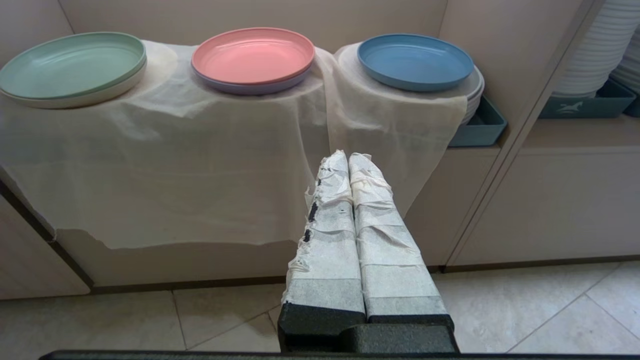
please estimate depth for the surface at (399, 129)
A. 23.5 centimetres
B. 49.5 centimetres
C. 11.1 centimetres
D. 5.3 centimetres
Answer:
B
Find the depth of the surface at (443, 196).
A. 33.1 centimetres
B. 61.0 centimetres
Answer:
B
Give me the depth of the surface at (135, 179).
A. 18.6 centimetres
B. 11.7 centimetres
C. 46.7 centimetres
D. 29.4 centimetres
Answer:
C
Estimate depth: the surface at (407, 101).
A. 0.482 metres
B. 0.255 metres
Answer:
A
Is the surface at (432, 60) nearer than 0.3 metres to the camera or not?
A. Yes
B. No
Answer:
B
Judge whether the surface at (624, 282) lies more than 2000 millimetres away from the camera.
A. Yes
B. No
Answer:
B
